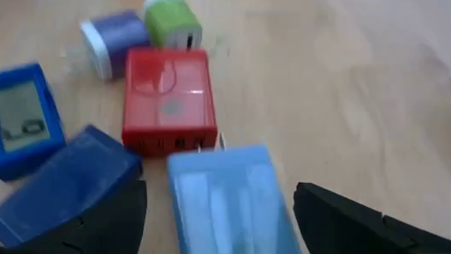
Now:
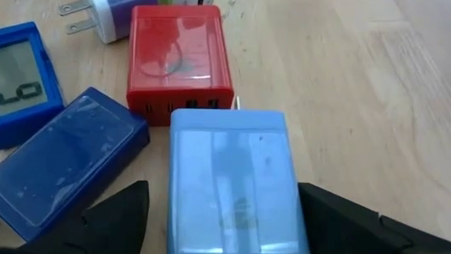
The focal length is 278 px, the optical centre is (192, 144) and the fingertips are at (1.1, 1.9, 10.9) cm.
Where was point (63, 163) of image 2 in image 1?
[66, 197]
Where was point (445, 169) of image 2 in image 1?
[410, 194]
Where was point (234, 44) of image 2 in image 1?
[221, 80]
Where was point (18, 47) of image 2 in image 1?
[23, 87]
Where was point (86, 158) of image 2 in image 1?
[86, 191]
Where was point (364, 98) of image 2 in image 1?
[338, 130]
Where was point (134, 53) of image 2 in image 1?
[129, 94]
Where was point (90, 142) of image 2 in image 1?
[89, 177]
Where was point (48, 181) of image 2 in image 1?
[51, 214]
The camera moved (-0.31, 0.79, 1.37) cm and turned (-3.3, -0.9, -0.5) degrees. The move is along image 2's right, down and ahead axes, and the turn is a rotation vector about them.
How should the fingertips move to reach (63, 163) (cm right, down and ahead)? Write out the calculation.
Match in image 1: (66, 197)
Lens distortion: small
With the camera's turn undone = (66, 197) rotated by (3.3, 0.9, 0.5) degrees = (72, 179)
Shift in y = 179 − 163 = 16 px
Pixels from centre = 179 − 144 = 35 px
Depth = (focal length × move down − pixels from centre × move ahead) ÷ shift = (278 × 0.79 − 35 × 1.37) ÷ 16 = (219.62 − 47.95) ÷ 16 = 171.67 ÷ 16 = 10.7 cm
Right of the camera = (x − centre x) × depth ÷ focal length = (63 − 192) × 10.7 ÷ 278 = -5.0 cm
Down from the camera = (y − centre y) × depth ÷ focal length = (163 − 144) × 10.7 ÷ 278 = 0.7 cm
Offset = (right, down, depth) − fingertips = (-5.0, 0.7, 10.7) − (1.1, 1.9, 10.9) = (-6.1, -1.2, -0.2) cm
Between the fingers? no
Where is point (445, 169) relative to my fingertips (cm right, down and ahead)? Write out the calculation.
Match in image 1: (410, 194)
Lens distortion: small
With the camera's turn undone = (410, 194) rotated by (3.3, 0.9, 0.5) degrees = (415, 180)
Shift in x = 415 − 445 = -30 px
Pixels from centre = 415 − 192 = 223 px
Depth = (focal length × move right − pixels from centre × move ahead) ÷ shift = (278 × (-0.31) − 223 × 1.37) ÷ (-30) = (-86.18 − 305.51) ÷ (-30) = -391.69 ÷ (-30) = 13.1 cm
Right of the camera ≈ 12.1 cm
Down from the camera ≈ 1.2 cm
Offset = (right, down, depth) − fingertips = (12.1, 1.2, 13.1) − (1.1, 1.9, 10.9) = (11.0, -0.7, 2.2) cm
Between the fingers? no
